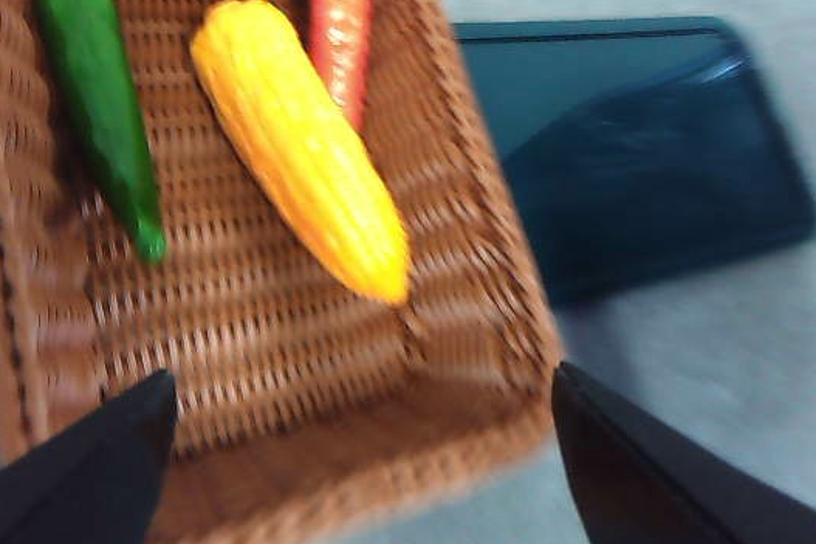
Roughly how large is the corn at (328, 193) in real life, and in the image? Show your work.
Physical size ≈ 14.0 cm
Edge pixels: (215, 7), (394, 303)
Size in the image = √((394 − 215)² + (303 − 7)²) = 346 px
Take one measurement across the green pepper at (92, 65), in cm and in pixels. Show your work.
Physical size ≈ 2.7 cm
Edge pixels: (55, 75), (125, 58)
Size in the image = √((125 − 55)² + (75 − 58)²) = 72 px
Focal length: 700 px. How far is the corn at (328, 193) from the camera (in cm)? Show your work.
Depth = focal length × physical size / size in the image = 700 × 14.0 / 346 = 28.3 cm
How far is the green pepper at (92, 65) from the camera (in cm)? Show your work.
Depth = focal length × physical size / size in the image = 700 × 2.7 / 72 = 26.3 cm
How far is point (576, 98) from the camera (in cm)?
41.6
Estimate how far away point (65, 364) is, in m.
0.231
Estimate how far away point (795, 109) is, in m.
0.495
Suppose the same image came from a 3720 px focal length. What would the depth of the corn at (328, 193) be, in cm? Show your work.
Depth = focal length × physical size / size in the image = 3720 × 14.0 / 346 = 150.5 cm
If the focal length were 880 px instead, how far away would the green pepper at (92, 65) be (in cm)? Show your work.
Depth = focal length × physical size / size in the image = 880 × 2.7 / 72 = 33.0 cm
